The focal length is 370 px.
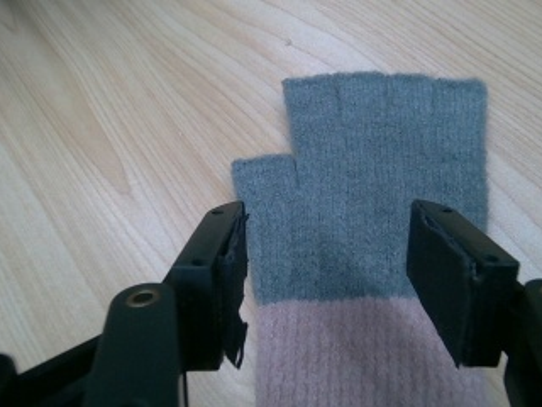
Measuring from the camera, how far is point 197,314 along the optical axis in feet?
0.235

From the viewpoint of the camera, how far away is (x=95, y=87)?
0.210 m

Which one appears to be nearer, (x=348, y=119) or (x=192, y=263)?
(x=192, y=263)

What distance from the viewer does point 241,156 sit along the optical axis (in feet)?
0.589

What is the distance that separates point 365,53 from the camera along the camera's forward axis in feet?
0.604

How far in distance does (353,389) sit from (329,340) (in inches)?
0.78

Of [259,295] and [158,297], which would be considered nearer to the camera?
[158,297]

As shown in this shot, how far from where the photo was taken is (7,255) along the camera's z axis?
7.43 inches

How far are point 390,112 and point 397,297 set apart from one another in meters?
0.083

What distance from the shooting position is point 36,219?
19.2 centimetres

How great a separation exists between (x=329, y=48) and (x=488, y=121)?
8.6 cm

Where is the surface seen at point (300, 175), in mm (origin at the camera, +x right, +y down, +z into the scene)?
(14, -13, 165)

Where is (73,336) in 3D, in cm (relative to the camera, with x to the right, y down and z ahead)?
(-8.7, 5.9, 16.9)

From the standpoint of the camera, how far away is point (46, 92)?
21.6 centimetres

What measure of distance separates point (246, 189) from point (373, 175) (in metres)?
0.057

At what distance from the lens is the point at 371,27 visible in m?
0.188

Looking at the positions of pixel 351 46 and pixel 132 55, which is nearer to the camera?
pixel 351 46

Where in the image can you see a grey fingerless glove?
(380, 144)
